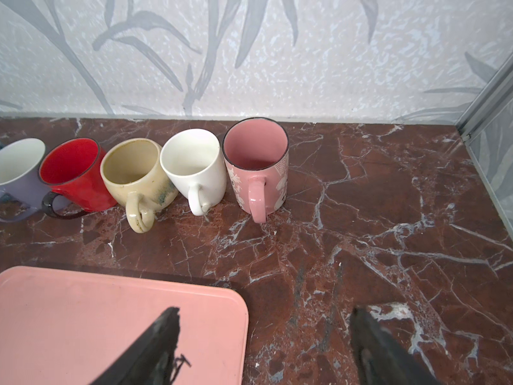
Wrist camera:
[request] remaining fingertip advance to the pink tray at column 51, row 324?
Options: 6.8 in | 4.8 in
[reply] 4.8 in
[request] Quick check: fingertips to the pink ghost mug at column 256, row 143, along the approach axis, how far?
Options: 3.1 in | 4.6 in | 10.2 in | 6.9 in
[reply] 10.2 in
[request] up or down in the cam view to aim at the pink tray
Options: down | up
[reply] down
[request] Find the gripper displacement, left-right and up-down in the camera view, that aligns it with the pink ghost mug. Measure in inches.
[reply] left: 0.5 in, up: 0.2 in
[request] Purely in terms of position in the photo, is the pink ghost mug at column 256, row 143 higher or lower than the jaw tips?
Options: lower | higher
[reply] higher
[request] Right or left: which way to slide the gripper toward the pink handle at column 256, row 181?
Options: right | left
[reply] left
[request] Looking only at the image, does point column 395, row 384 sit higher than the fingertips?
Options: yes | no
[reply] no
